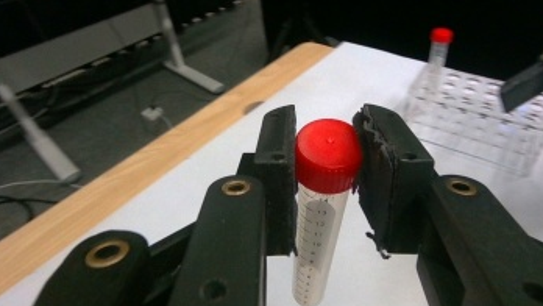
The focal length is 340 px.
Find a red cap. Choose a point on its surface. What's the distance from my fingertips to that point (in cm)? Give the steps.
Where the fingertips would meet: pixel (327, 143), depth ~ 11.2 cm
Red cap: pixel (330, 156), depth ~ 8.7 cm
Ahead = object depth - fingertip depth = 8.7 - 11.2 = -2.5 cm
Right of the fingertips ~ -0.2 cm
Down from the fingertips ~ 0.2 cm
Distance = sqrt(ahead**2 + right**2 + down**2) = sqrt((-2.5)**2 + (-0.2)**2 + 0.2**2) = 2.5 cm
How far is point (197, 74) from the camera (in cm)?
178.1
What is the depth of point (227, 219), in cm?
6.2
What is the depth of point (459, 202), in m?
0.066
